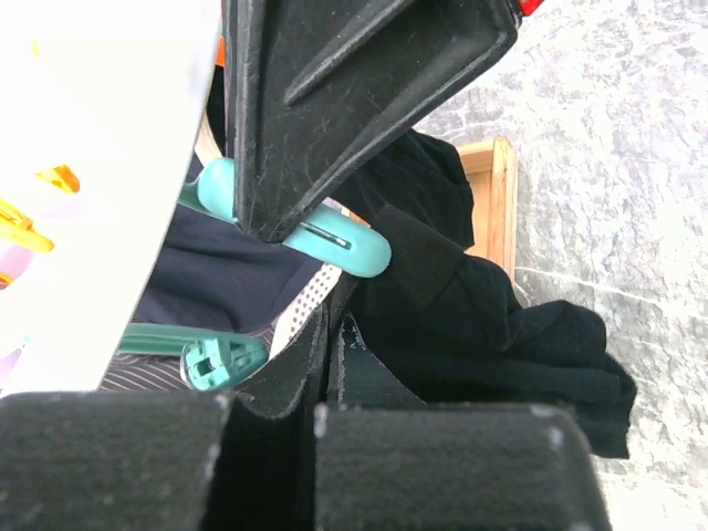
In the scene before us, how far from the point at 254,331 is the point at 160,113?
0.387 m

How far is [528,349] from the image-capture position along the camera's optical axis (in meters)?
0.219

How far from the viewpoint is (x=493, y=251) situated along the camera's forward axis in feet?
1.590

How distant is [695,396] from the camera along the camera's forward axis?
38.0 centimetres

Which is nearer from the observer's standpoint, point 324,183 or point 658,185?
point 324,183

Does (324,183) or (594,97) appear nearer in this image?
(324,183)

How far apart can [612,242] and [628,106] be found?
170mm

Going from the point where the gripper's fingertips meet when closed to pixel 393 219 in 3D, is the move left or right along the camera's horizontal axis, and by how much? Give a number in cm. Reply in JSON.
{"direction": "right", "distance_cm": 2.3}

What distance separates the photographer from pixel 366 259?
0.128 meters

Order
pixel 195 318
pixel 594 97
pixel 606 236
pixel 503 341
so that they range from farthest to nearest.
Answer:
pixel 594 97
pixel 606 236
pixel 195 318
pixel 503 341

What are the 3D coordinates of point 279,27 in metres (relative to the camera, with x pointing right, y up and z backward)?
(-0.015, 0.051, -0.090)

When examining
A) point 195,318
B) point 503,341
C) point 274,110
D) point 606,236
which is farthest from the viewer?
point 606,236

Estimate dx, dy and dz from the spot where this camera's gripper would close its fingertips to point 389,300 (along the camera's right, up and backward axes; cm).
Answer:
(2.1, 0.5, -2.4)

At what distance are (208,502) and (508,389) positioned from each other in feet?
0.639

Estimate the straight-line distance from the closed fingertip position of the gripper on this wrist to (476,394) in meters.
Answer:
0.087

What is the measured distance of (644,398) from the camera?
401 millimetres

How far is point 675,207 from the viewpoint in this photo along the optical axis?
17.22 inches

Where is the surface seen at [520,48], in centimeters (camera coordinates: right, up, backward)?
(24.1, 31.6, -61.6)

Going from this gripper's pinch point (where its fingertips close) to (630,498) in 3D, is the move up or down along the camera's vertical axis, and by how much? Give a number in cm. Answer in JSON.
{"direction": "down", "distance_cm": 18.9}

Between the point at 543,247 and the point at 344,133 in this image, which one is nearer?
the point at 344,133

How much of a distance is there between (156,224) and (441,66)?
7.8cm

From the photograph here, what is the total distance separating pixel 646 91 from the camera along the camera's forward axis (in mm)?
492

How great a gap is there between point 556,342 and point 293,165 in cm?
18.7

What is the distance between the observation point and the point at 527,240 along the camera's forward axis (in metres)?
0.518

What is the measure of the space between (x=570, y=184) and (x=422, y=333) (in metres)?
0.414

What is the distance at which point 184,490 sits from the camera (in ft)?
0.100

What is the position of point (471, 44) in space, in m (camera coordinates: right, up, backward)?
(0.028, 0.052, -0.101)
